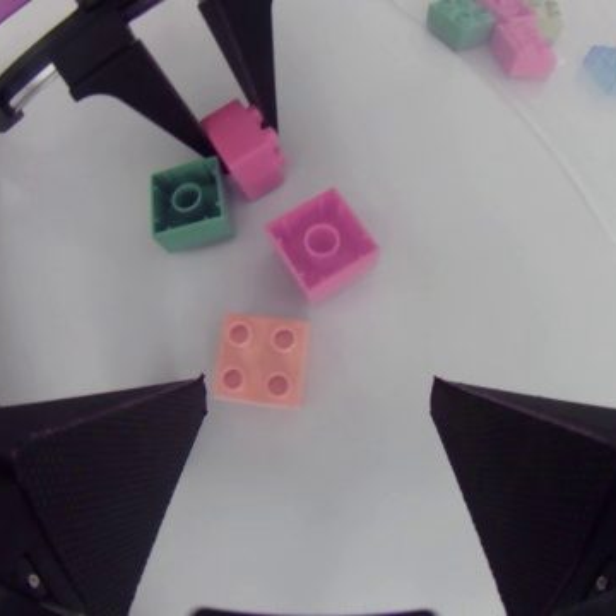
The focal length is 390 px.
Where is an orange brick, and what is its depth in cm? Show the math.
Location: (262, 361)
Edges: (256, 403), (267, 316)
Span in pixels = sqrt((267 - 256)^2 + (403 - 316)^2) = 88 px
True span: about 3.1 cm
Depth = focal length * true span / span in pixels = 390 * 3.1 / 88 = 13.7 cm
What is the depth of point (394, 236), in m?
0.165
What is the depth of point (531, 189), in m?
0.171
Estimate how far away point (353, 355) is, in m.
0.152
